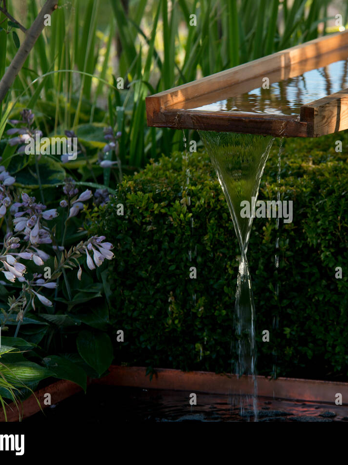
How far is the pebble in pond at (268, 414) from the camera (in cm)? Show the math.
Opposite edges: (240, 414), (290, 415)
Real size ≈ 24.1 cm
Apparent size = √((290 − 240)² + (415 − 414)²) = 50 px
Focal length ≈ 650 px
Depth = focal length × real size ÷ apparent size = 650 × 24.1 ÷ 50 = 313.3 cm
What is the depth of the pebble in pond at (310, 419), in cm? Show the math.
Opposite edges: (289, 419), (330, 419)
Real size ≈ 18.9 cm
Apparent size = 330 − 289 = 41 px
Depth = focal length × real size ÷ apparent size = 650 × 18.9 ÷ 41 = 299.6 cm
